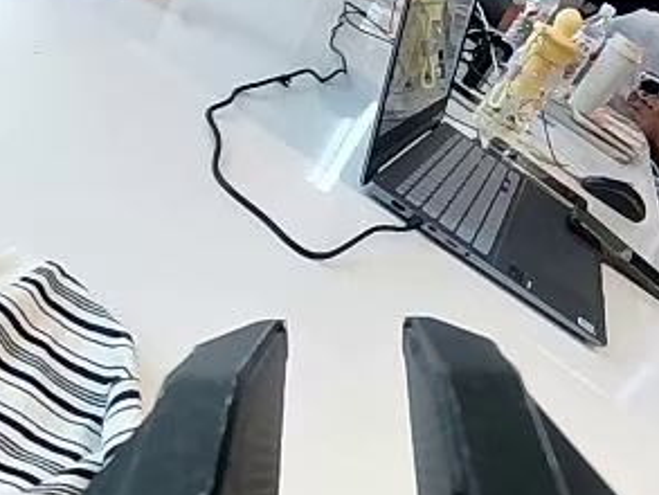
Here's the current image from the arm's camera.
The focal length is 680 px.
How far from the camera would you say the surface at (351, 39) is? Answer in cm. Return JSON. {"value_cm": 96}
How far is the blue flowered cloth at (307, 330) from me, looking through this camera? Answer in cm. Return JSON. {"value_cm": null}
